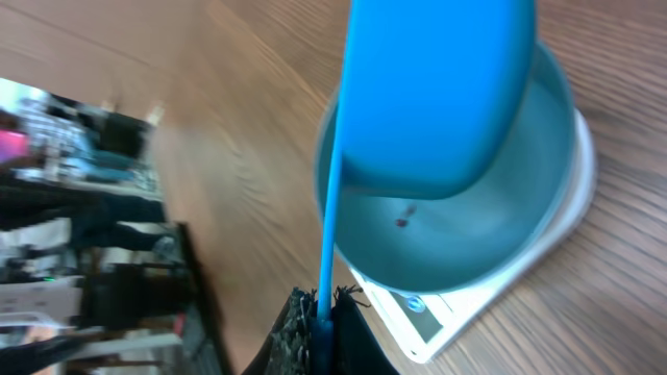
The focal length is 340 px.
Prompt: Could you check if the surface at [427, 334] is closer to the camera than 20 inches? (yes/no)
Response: Yes

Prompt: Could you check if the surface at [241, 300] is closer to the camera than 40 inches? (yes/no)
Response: Yes

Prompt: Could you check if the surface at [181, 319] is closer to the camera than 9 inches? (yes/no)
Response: No

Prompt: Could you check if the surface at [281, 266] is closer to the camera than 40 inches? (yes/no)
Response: Yes

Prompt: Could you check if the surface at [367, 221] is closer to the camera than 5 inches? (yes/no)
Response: No

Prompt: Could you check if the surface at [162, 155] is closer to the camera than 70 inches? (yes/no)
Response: Yes

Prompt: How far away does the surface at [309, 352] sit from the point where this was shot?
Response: 2.4 inches

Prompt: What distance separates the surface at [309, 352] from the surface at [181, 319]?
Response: 22.0 inches

